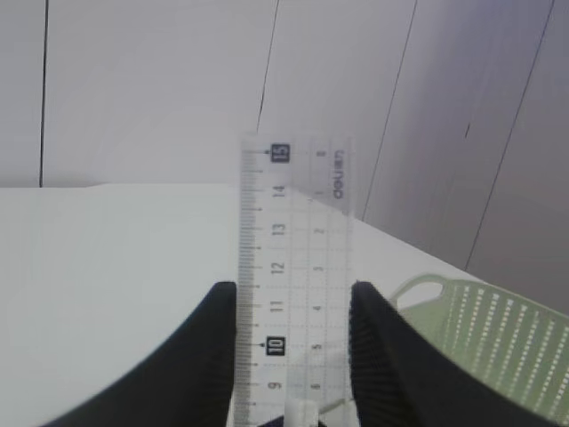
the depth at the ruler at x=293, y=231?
11.5 centimetres
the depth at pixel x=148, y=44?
74.5 centimetres
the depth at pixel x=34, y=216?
57.6 centimetres
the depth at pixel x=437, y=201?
139.2 centimetres
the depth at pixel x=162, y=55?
76.3 centimetres
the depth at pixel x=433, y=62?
116.2 centimetres
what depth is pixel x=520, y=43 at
135.6 centimetres
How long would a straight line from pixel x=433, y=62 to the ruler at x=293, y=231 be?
117.5 centimetres
